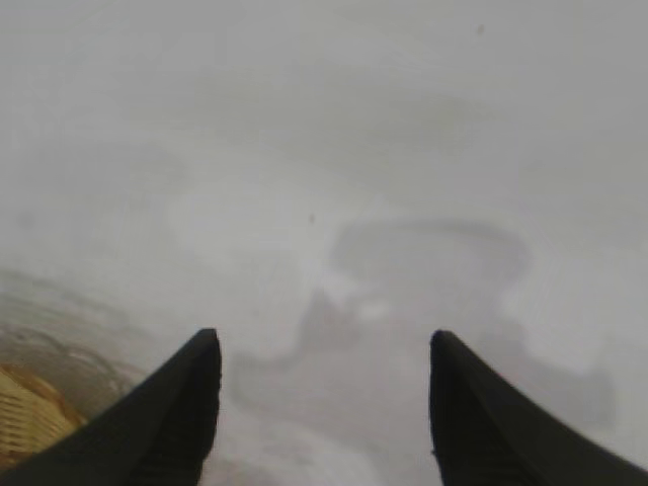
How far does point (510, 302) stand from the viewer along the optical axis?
21.9 centimetres

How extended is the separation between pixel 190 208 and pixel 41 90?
111mm

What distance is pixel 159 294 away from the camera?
24.8cm

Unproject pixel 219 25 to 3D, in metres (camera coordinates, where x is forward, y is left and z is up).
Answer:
(0.266, 0.055, 0.105)

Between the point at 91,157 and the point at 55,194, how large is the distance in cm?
2.7

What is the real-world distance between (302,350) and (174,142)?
12.1 centimetres

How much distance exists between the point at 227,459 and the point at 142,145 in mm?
155

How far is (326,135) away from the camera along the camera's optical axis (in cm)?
24.6

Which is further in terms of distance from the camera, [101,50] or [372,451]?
[101,50]

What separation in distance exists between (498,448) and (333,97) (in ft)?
0.639

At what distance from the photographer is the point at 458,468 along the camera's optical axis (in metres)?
0.101

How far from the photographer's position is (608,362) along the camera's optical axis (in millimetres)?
209

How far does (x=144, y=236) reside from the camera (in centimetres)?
25.4

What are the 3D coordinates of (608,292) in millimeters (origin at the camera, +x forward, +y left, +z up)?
(213, -114, -24)

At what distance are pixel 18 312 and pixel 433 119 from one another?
8.74 inches

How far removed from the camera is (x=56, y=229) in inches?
10.38

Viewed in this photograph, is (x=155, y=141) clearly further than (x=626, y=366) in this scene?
Yes

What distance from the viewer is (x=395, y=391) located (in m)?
0.221

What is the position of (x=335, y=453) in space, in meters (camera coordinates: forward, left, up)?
(0.222, -0.004, -0.094)

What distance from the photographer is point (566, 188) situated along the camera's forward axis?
0.222 metres
